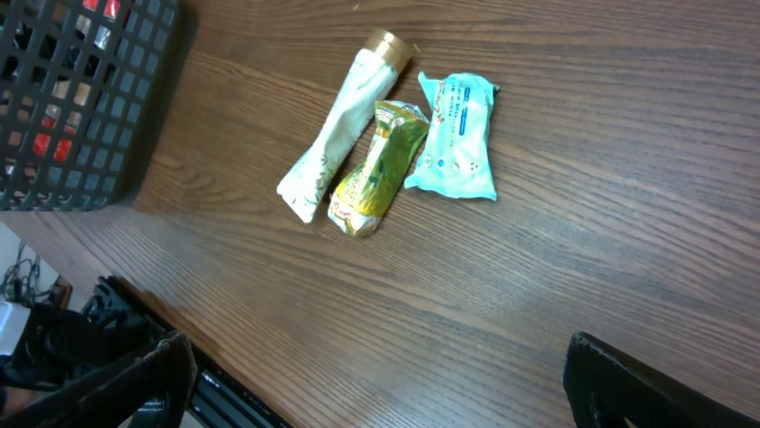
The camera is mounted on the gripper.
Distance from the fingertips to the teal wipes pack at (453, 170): 11 inches.
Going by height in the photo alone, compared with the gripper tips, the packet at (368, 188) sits higher.
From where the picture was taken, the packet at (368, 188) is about 15 inches away.
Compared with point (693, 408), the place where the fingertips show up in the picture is higher.
